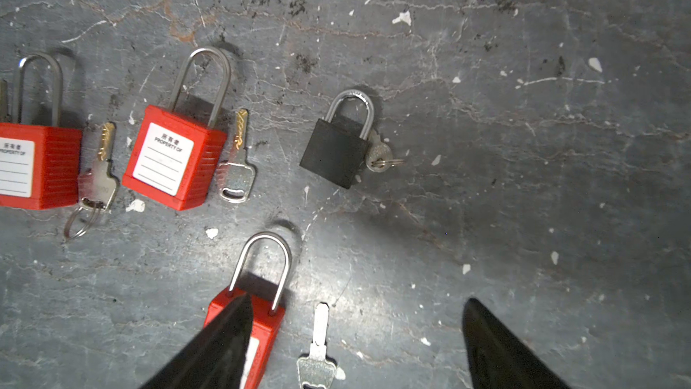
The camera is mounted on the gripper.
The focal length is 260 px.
If the loose key at (319, 351) marks the destination, how far should the ringed key at (379, 157) travel left/right, up/down and forward/back as the camera sees it?
3.6 cm to the left, 11.0 cm down, 0.5 cm forward
Is the axis the gripper points along within 1.1 cm of the black padlock at (333, 152)? (Y/N)
N
